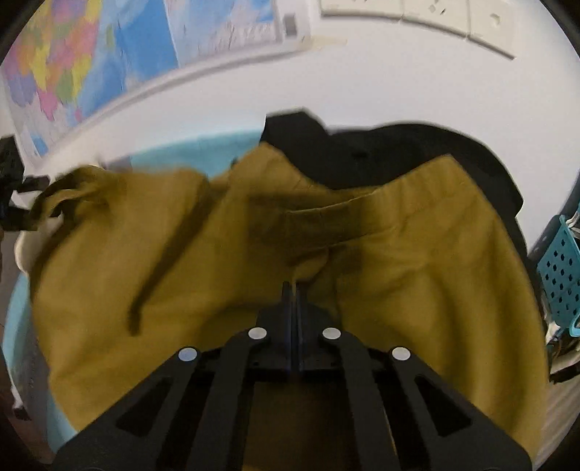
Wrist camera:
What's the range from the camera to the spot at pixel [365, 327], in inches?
4.4 inches.
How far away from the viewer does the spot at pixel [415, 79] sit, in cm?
20.7 centimeters.
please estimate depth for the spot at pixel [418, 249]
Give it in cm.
13.1 centimeters.
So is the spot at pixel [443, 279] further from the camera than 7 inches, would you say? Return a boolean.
False
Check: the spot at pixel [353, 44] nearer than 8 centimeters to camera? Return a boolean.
False
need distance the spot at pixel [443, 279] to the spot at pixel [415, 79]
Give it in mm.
258 millimeters.
